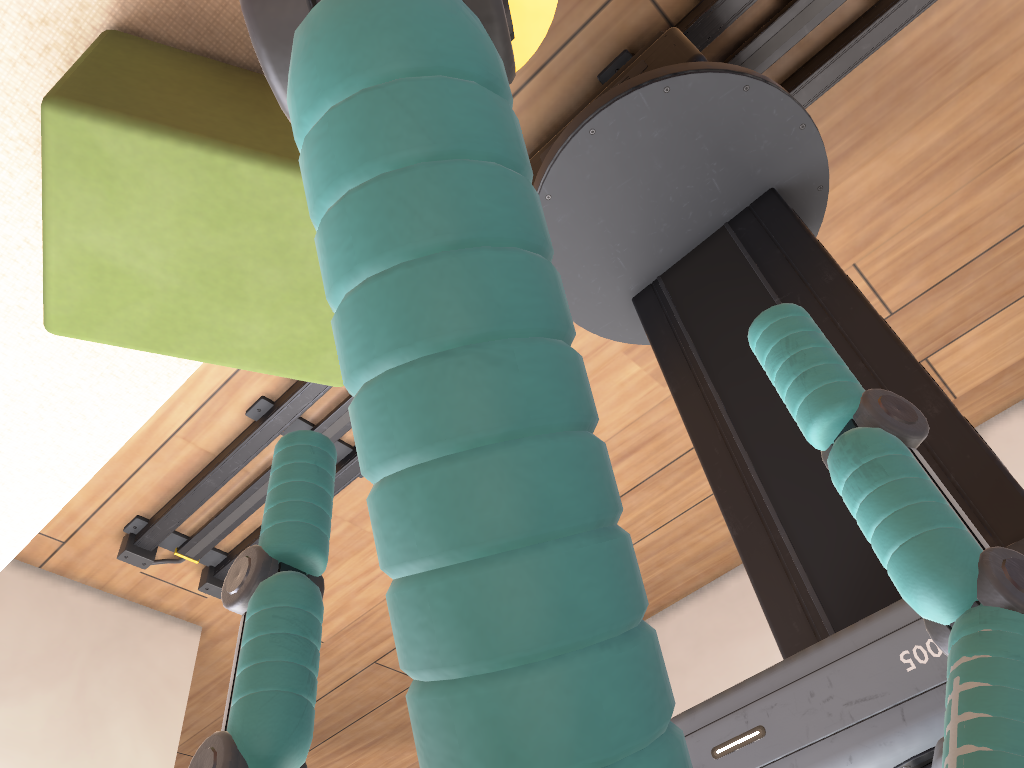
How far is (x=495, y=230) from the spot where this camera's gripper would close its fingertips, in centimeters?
12.8

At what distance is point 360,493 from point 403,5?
176.0 cm

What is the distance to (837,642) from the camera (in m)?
0.497

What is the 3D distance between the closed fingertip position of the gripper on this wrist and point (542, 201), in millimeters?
909

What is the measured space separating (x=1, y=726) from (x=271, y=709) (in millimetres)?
1813

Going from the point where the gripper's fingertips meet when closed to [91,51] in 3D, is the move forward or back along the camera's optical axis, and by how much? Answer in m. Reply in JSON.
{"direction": "forward", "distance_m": 0.221}

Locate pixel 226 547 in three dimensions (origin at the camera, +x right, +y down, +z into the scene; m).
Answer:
(-0.674, 0.386, 1.820)

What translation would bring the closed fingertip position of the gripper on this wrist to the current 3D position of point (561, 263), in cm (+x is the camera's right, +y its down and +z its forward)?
(7.4, -15.1, 94.9)

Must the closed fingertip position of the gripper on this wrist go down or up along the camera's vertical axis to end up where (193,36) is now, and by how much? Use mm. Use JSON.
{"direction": "up", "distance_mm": 172}

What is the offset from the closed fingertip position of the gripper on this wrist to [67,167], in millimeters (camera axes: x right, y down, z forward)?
(-209, -78, 192)

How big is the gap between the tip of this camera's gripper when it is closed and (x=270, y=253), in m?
0.270

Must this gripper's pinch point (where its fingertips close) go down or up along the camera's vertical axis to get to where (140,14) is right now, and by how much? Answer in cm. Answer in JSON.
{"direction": "up", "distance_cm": 17.9}

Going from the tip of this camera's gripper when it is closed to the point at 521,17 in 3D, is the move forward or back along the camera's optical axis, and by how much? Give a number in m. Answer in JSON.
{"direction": "forward", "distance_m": 0.244}

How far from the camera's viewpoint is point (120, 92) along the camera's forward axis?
0.373m

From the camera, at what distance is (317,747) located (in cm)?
252.1

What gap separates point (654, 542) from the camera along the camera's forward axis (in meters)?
2.017

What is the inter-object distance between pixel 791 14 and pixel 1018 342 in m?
1.002

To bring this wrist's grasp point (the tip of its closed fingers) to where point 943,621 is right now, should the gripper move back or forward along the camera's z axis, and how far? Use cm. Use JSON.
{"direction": "back", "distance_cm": 4.1}

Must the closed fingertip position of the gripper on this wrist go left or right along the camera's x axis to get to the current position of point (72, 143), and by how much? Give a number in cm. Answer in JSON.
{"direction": "left", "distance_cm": 20.3}

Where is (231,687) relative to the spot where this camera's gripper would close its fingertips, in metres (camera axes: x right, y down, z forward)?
(-0.054, 0.085, -0.021)
